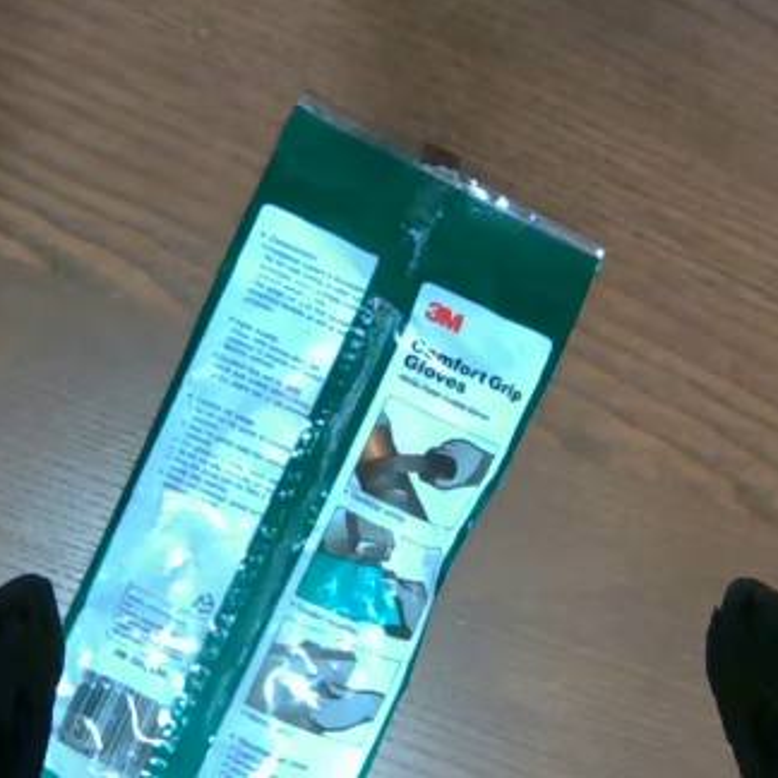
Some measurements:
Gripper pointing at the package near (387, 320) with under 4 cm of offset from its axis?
no
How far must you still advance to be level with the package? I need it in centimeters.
20.9 cm
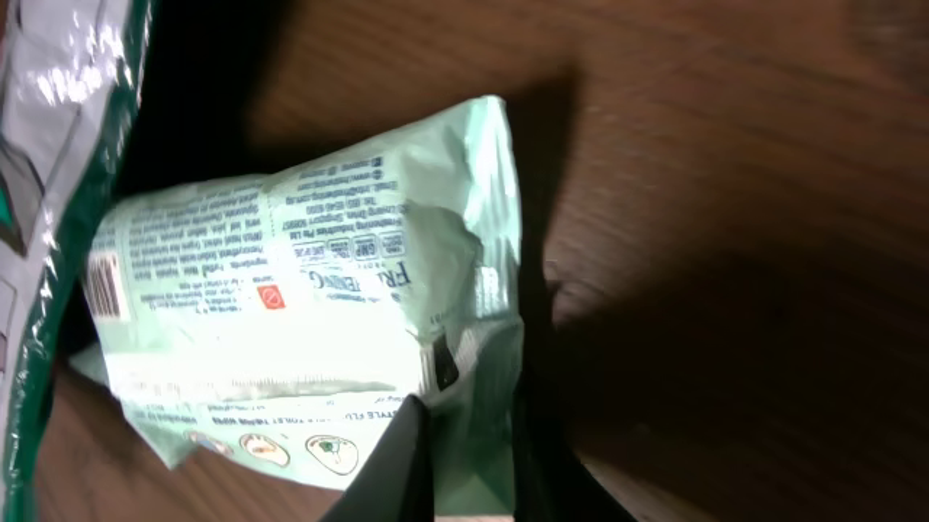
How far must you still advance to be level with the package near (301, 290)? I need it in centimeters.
0.6 cm
